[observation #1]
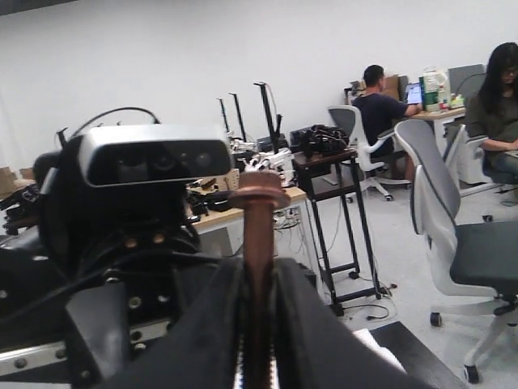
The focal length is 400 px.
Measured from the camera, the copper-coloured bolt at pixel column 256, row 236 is 0.1 meters away.
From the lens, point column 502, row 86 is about 2.5 meters away.
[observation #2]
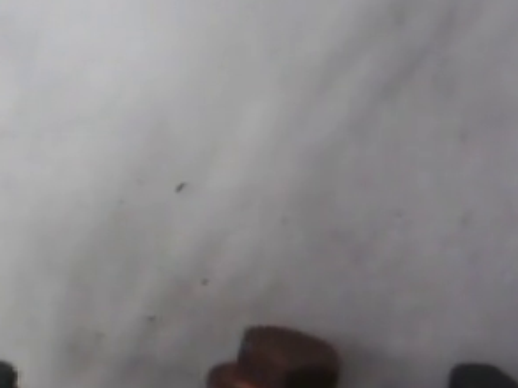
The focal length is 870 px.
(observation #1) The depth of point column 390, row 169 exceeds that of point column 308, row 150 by 1.8 meters.
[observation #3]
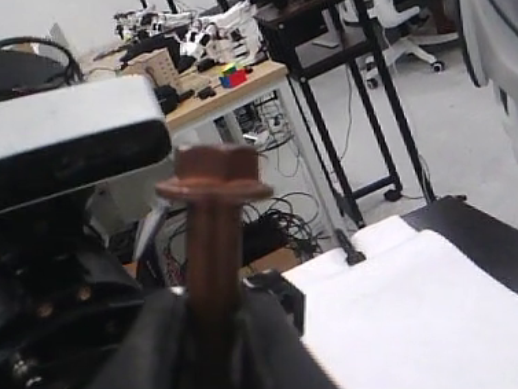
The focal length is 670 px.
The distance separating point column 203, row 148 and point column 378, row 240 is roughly 0.7 meters.
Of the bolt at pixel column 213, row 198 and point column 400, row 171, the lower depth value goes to the bolt at pixel column 213, row 198.
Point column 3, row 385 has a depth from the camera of 0.2 meters.
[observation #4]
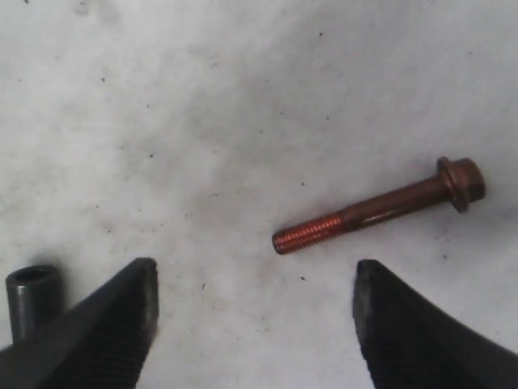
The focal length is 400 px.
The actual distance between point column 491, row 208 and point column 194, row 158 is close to 0.1 meters.
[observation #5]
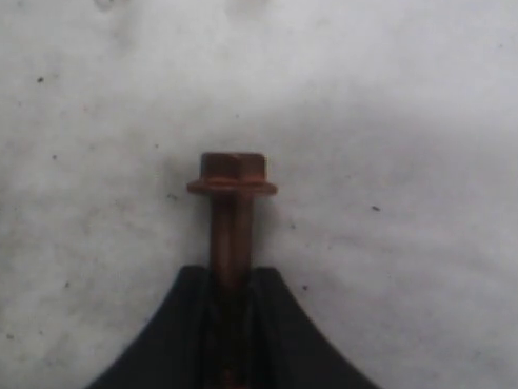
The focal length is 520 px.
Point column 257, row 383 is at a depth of 0.1 meters.
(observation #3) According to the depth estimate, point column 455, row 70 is 3.7 meters from the camera.
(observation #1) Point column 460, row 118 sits 3.4 meters from the camera.
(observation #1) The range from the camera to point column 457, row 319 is 1.9 meters.
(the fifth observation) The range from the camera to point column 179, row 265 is 0.1 meters.
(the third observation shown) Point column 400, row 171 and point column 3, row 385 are 2.7 meters apart.
